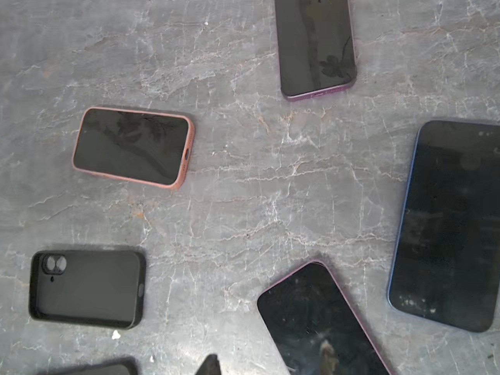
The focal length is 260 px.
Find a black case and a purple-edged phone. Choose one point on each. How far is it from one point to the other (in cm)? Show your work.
Black case: at (96, 294), depth ≈ 28.6 cm
Purple-edged phone: at (312, 20), depth ≈ 25.3 cm
Gap across the image ≈ 34.4 cm
Depth gap = 28.6 − 25.3 = 3.3 cm
Total distance = √(gap across the image² + depth gap²) = √(34.4² + 3.3²) = 34.6 cm
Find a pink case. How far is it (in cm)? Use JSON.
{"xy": [176, 184], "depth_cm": 27.0}
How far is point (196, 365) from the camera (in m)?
0.248
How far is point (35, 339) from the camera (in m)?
0.305
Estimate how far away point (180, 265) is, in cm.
26.6
